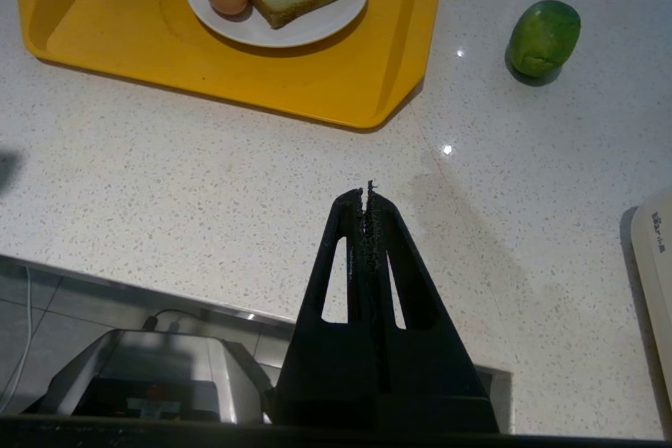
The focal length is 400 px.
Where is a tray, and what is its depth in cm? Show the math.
Pixel: (340, 79)
Opposite edges: (61, 64), (425, 64)
Apparent span = 425 − 61 = 364 px
Actual span ≈ 36.3 cm
Depth = focal length × actual span ÷ apparent span = 400 × 36.3 ÷ 364 = 39.9 cm
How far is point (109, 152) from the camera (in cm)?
37.2
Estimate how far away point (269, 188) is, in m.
0.363
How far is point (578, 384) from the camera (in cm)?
30.9
